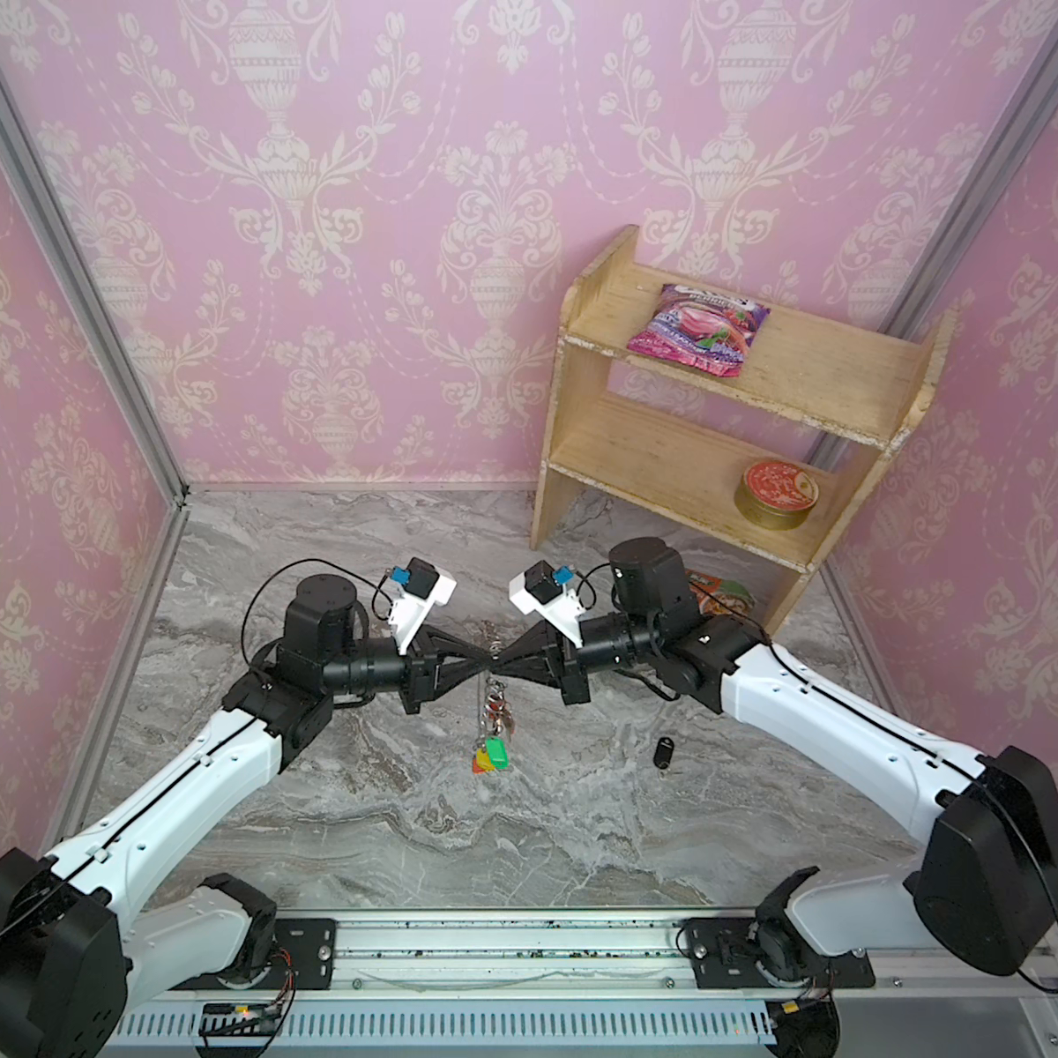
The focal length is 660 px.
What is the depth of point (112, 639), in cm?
106.8
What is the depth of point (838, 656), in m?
1.002
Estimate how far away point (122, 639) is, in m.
1.088
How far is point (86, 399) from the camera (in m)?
0.991
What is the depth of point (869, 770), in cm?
47.8
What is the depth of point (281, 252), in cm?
93.3
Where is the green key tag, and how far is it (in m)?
(497, 756), 0.729 m
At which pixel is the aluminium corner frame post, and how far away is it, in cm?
(55, 213), 86.6 cm
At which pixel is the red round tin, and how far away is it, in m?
(771, 495), 0.876 m
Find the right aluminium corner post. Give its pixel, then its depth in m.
(922, 293), 0.934 m
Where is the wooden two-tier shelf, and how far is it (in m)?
(872, 379), 0.750 m
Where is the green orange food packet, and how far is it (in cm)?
(720, 596), 105.4 cm
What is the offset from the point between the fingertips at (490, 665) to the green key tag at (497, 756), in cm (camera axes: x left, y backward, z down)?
-0.8, -0.4, 10.2
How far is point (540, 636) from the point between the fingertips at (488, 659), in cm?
7.0
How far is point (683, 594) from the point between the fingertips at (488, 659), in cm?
21.9
